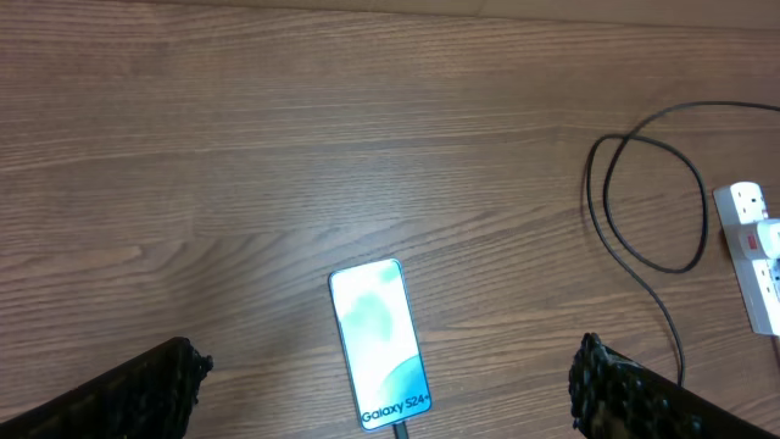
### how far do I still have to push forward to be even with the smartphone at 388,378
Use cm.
21.5

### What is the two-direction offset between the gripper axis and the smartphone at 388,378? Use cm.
left by 0.2, down by 24.4

